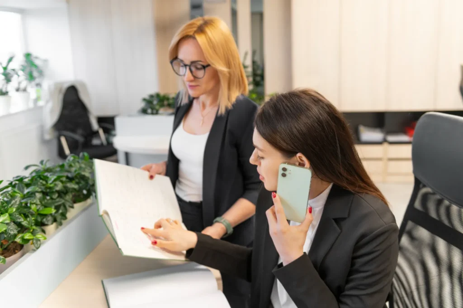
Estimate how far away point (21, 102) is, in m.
3.084
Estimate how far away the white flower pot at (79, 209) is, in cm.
139.0
